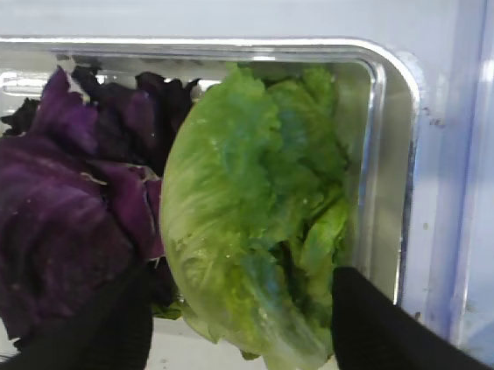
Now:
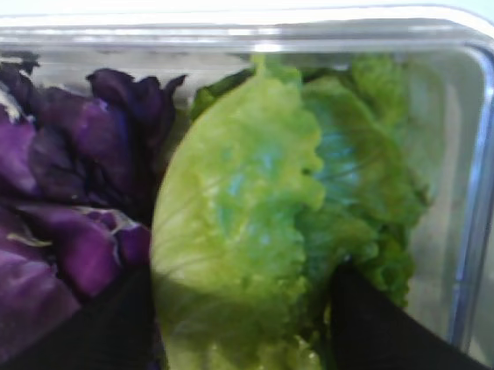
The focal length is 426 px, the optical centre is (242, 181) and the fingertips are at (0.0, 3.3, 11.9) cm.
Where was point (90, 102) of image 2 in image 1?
[137, 93]
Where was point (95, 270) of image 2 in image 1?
[131, 207]
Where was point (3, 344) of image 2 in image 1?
[66, 259]
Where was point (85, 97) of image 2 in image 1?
[134, 90]
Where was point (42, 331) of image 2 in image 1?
[94, 249]
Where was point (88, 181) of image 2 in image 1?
[132, 146]
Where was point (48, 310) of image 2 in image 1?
[99, 235]
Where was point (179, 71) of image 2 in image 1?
[195, 76]
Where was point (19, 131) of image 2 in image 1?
[87, 112]
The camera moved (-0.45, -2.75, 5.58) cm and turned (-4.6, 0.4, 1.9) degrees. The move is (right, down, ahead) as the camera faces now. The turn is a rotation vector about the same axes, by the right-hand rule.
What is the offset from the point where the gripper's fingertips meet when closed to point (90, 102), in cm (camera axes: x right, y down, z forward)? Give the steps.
Same point in image 1: (137, 93)
Lens distortion: small
Without the rotation = (137, 93) rotated by (4.6, -0.4, -1.9) degrees = (128, 60)
Shift in y = 60 − 102 = -42 px
Pixels from centre = 60 − 181 = -121 px
Depth = (focal length × move down − pixels from centre × move ahead) ÷ shift = (426 × (-2.75) − (-121) × 5.58) ÷ (-42) = (-1171.5 − (-675.18)) ÷ (-42) = -496.32 ÷ (-42) = 11.8 cm
Right of the camera = (x − centre x) × depth ÷ focal length = (90 − 242) × 11.8 ÷ 426 = -4.2 cm
Down from the camera = (y − centre y) × depth ÷ focal length = (102 − 181) × 11.8 ÷ 426 = -2.2 cm
From the fingertips = (right, down, depth) − fingertips = (-4.2, -2.2, 11.8) − (0.0, 3.3, 11.9) = (-4.2, -5.5, -0.1) cm
Is that point where the fingertips would close? no
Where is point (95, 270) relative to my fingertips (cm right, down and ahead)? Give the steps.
Same point in image 1: (131, 207)
Lens distortion: small
Without the rotation = (131, 207) rotated by (4.6, -0.4, -1.9) degrees = (128, 177)
Shift in y = 177 − 270 = -93 px
Pixels from centre = 177 − 181 = -4 px
Depth = (focal length × move down − pixels from centre × move ahead) ÷ shift = (426 × (-2.75) − (-4) × 5.58) ÷ (-93) = (-1171.5 − (-22.32)) ÷ (-93) = -1149.18 ÷ (-93) = 12.4 cm
Right of the camera = (x − centre x) × depth ÷ focal length = (95 − 242) × 12.4 ÷ 426 = -4.3 cm
Down from the camera = (y − centre y) × depth ÷ focal length = (270 − 181) × 12.4 ÷ 426 = 2.6 cm
From the fingertips = (right, down, depth) − fingertips = (-4.3, 2.6, 12.4) − (0.0, 3.3, 11.9) = (-4.3, -0.7, 0.5) cm
Is that point where the fingertips would close? maybe
